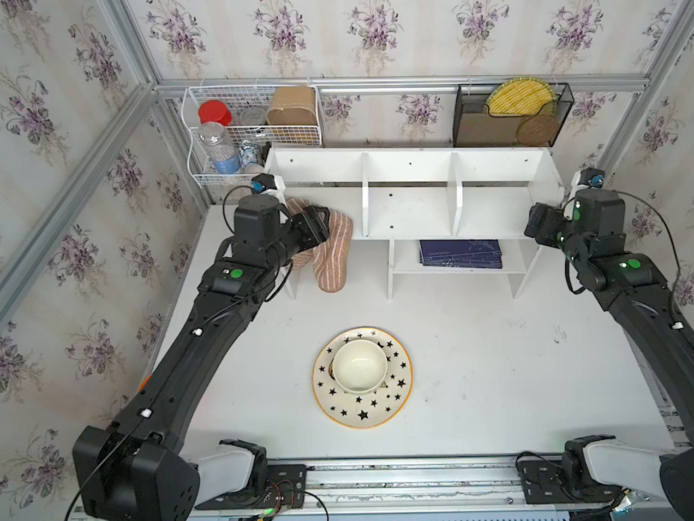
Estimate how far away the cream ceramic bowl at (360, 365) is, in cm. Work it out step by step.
True size: about 11.9 cm
Endpoints: (333, 365), (387, 365)
Apparent size = 387 - 333 = 54 px
Focal length: about 400 px
Distance from the camera = focal length * true size / apparent size = 400 * 11.9 / 54 = 88.1 cm
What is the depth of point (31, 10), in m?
0.651
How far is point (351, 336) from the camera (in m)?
0.923
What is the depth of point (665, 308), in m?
0.491
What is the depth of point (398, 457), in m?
0.788
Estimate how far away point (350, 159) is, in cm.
83.4
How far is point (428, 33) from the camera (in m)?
0.911
